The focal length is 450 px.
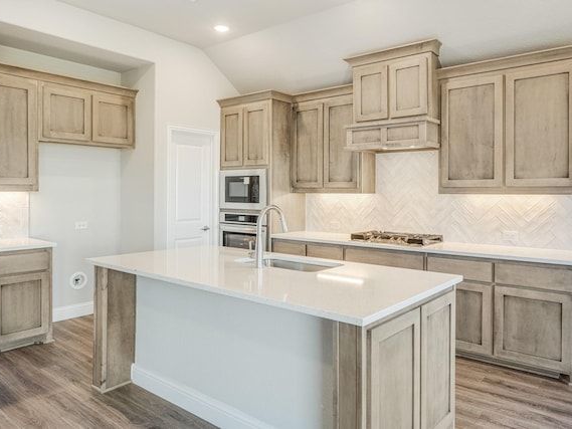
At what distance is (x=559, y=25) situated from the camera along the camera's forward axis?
3473 millimetres

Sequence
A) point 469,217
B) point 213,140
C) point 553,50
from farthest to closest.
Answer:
1. point 213,140
2. point 469,217
3. point 553,50

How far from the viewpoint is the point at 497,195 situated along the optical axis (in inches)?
161

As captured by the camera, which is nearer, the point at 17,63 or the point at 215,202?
the point at 17,63

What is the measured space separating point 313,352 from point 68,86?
3874 millimetres

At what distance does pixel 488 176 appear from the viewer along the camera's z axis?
386 centimetres

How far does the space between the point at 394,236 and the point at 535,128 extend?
4.97ft

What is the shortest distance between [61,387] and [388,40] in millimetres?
3931

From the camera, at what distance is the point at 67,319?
4930 mm

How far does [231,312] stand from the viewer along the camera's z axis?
2.63m

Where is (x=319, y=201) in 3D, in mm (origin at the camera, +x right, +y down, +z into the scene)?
(398, -157, 5449)

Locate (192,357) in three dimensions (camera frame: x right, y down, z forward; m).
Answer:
(-0.59, 0.90, 2.87)

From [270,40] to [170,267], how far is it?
3.06 metres

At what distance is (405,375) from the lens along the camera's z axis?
6.76ft

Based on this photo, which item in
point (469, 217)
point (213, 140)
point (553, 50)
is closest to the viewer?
point (553, 50)

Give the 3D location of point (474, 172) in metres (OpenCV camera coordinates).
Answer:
(1.64, -0.37, 3.93)

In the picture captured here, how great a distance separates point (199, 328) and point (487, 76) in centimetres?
308

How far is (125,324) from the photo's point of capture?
3.23 m

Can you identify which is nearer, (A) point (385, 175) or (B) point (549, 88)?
(B) point (549, 88)

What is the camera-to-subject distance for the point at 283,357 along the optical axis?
7.70 ft

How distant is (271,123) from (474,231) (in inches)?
94.7

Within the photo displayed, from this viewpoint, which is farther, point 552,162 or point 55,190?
point 55,190

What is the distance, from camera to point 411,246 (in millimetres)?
3987
